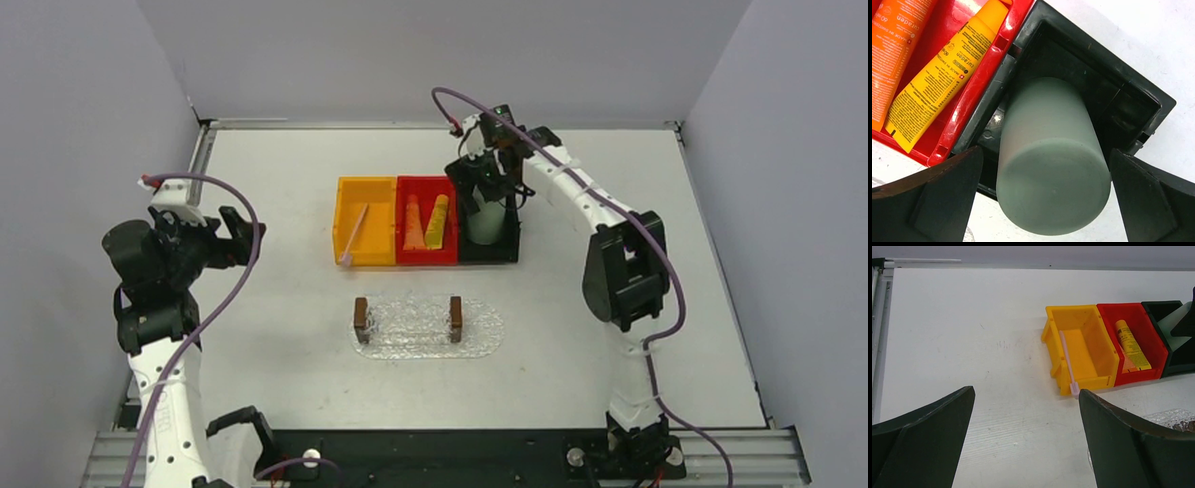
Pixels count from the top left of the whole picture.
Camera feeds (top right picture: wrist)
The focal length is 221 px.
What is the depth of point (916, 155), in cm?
19.9
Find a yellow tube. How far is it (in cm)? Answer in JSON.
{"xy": [945, 81], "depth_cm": 18.0}
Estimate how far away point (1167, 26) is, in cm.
21.2
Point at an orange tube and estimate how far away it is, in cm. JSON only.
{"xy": [897, 42], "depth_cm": 17.0}
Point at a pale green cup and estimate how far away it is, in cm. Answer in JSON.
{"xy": [1051, 176], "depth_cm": 10.9}
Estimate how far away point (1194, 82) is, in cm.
23.1
